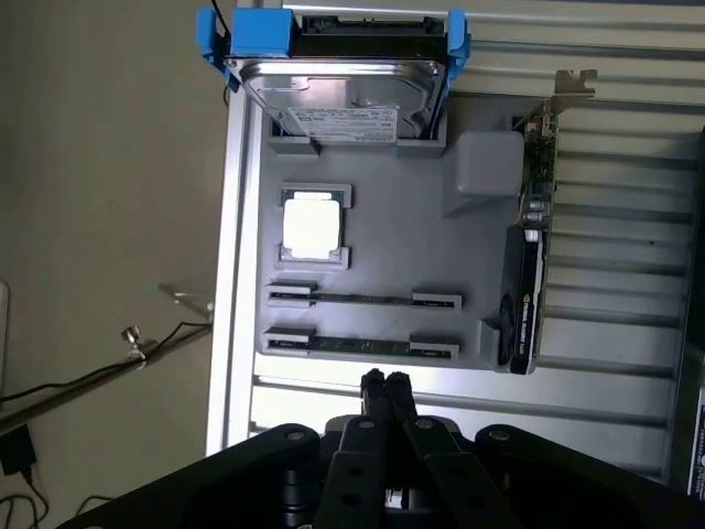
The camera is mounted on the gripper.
### Camera-to-point <370, 433> range in meters? Roughly is fine.
0.11 metres

### distance the ram at <359, 346> and the grey tray at <375, 208>
(Unit: meters) Roughly is fine.
0.11 metres

### Need depth of the grey tray at <375, 208> from the camera. (Unit: meters) Roughly is fine.
0.33 metres

### farther from camera: the square cpu chip at <312, 226> than the hard drive at <340, 94>?
yes

### Tell me which of the ram at <359, 346> and the wider green card at <531, 265> is more distant from the lens.
the ram

